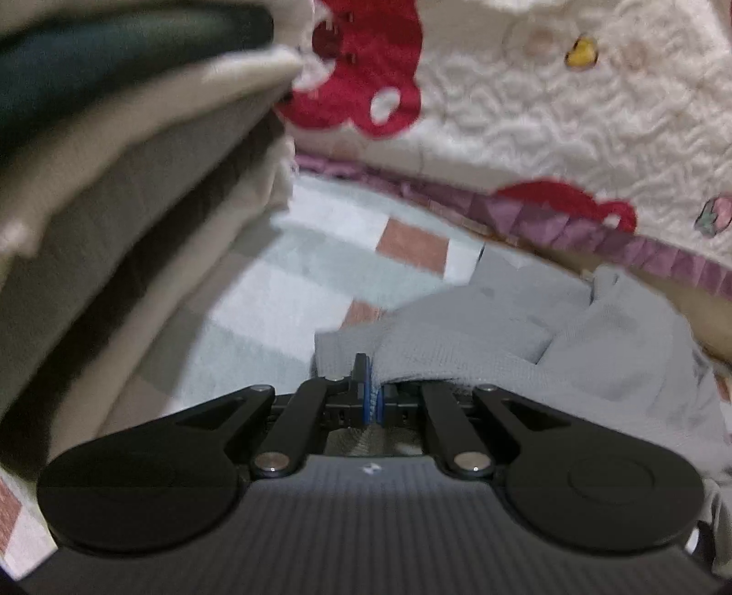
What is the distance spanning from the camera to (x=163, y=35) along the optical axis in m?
0.079

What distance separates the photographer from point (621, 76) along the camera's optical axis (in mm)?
235

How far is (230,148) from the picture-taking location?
19.3cm

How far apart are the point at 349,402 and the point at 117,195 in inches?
4.62

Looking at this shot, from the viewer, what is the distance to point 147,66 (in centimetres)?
8.0

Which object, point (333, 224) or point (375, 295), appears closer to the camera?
point (375, 295)

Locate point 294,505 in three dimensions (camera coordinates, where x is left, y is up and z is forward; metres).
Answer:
(0.013, -0.038, 0.048)

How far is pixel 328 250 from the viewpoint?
297mm

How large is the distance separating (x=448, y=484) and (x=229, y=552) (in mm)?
40

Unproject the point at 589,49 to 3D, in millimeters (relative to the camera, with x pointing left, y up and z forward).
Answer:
(-224, 240, 233)

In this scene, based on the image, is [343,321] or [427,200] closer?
[343,321]

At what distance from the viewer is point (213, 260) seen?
24.1cm

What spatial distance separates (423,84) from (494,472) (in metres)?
0.362

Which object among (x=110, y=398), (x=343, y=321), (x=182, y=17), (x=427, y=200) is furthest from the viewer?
(x=427, y=200)

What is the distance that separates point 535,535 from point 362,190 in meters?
0.376

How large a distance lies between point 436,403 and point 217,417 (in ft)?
0.193

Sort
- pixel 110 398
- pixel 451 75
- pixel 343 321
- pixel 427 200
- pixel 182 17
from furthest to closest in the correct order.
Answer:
pixel 427 200, pixel 451 75, pixel 343 321, pixel 110 398, pixel 182 17

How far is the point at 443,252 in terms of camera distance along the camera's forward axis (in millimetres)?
339

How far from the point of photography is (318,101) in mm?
350

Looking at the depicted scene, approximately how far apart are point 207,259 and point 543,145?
0.343 metres

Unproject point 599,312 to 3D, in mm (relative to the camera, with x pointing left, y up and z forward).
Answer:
(-202, -26, 251)

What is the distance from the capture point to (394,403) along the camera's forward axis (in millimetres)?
98

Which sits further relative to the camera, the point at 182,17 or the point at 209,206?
the point at 209,206
